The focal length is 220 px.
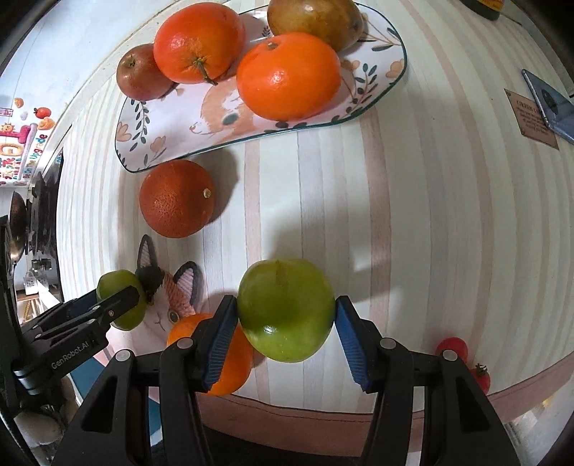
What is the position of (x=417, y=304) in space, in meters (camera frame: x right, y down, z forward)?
(0.085, 0.039, 0.121)

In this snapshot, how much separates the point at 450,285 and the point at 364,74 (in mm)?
152

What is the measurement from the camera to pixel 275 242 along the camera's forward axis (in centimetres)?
14.7

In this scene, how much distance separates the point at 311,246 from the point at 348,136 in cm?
7.6

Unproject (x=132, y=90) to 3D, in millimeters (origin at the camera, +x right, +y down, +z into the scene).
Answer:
(-139, -140, 129)

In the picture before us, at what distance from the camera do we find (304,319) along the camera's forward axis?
94 mm

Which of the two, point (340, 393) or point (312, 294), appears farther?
point (340, 393)

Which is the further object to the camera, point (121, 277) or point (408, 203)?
point (121, 277)

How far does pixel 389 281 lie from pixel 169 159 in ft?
0.571

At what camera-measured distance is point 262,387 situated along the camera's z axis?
6.17 inches

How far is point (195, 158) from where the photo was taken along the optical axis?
164mm

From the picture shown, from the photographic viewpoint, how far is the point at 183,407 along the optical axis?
42 mm

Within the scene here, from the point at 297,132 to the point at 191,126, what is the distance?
0.304ft

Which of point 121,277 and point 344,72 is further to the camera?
point 121,277

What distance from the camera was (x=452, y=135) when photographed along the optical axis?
10.6cm

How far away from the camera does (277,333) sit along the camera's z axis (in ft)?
0.310

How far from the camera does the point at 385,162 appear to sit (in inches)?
4.84

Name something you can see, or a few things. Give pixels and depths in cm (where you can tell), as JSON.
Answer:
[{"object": "brown card", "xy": [535, 118]}, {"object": "dark orange", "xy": [177, 199], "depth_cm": 11.8}, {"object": "patterned plate", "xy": [172, 125], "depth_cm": 16.3}, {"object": "phone", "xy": [549, 104]}, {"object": "red apple", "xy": [142, 74]}]
